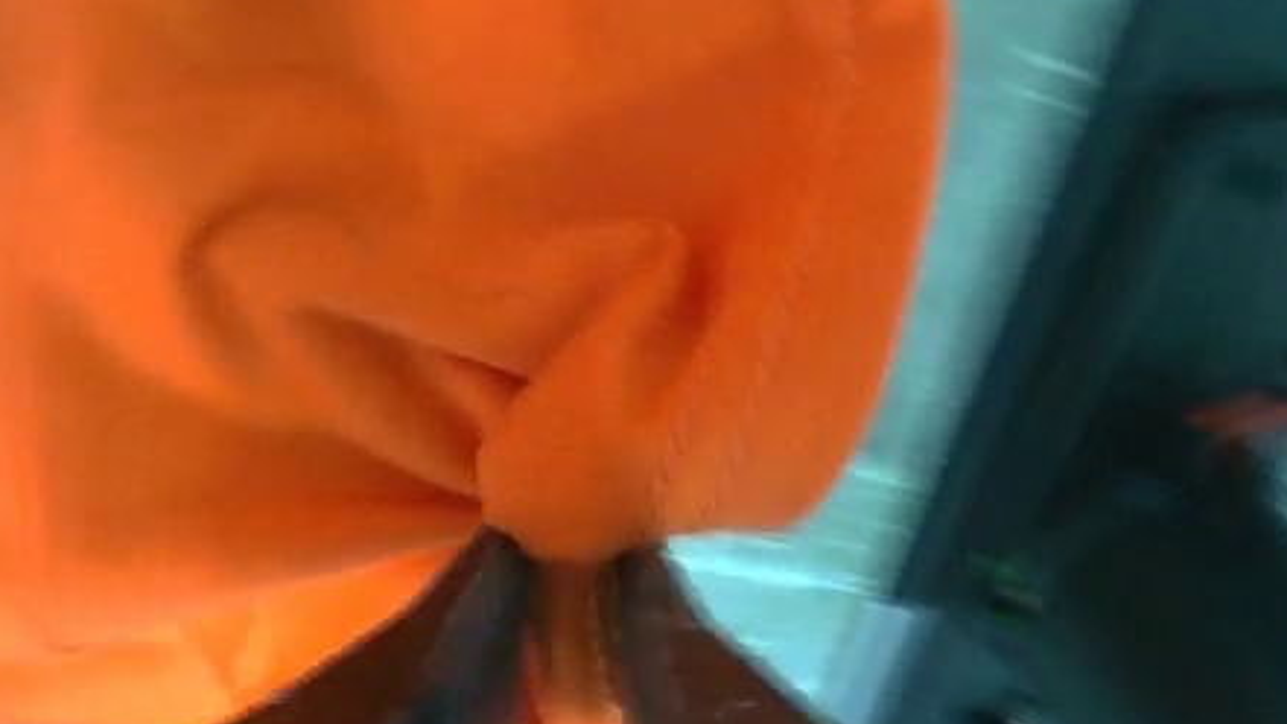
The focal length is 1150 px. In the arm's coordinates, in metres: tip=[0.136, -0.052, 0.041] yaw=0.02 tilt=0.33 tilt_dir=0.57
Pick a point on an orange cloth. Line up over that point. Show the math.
Orange cloth: pixel (255, 167)
Spot straight below the gripper: (572, 551)
Gap right in the image ≈ -0.031 m
Gap up in the image ≈ 0.042 m
Image right, in the arm's axes = (cos(yaw), sin(yaw)) = (cos(0.02), sin(0.02)) = (1.000, 0.020)
Image up, in the arm's axes = (-sin(yaw), cos(yaw)) = (-0.020, 1.000)
Move = gap right × image right + gap up × image up = -0.031 × (1.000, 0.020) + 0.042 × (-0.020, 1.000) = (-0.032, 0.041) m
Target = tip + move = (0.136, -0.052) + (-0.032, 0.041) = (0.104, -0.011) m
Length of the move = √((-0.032)² + 0.041²) = 0.052 m
Lined up already (within 0.02 m)? 0.052 ≥ 0.02, so no
